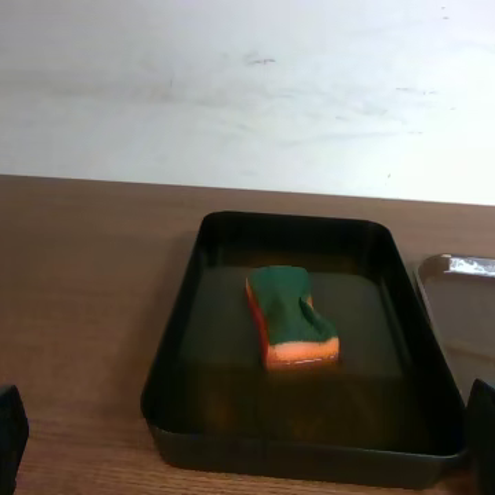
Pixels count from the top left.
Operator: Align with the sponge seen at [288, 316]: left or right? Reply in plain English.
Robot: To center on the sponge seen at [288, 316], the arm must translate right.
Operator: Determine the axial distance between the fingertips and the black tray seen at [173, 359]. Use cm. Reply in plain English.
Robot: The black tray seen at [173, 359] lies ahead of the gripper tips, along the gripper axis, by 19.0 centimetres.
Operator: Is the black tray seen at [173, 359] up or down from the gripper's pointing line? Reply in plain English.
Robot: For pointing at the black tray seen at [173, 359], the required vertical shift in the end effector's frame is down.
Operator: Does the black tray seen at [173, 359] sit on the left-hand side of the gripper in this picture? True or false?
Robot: true
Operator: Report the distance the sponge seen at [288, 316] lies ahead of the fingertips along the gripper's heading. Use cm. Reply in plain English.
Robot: In the gripper's forward direction, the gap from the tips to the sponge seen at [288, 316] measures 21.5 centimetres.
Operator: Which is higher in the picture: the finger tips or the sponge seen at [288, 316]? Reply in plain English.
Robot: In the picture, the sponge seen at [288, 316] appears higher than the finger tips.
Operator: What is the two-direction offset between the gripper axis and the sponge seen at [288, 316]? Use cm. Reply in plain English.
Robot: To center the sponge seen at [288, 316] on the tool axis, the gripper moves 3.0 centimetres to the right and 12.5 centimetres down.
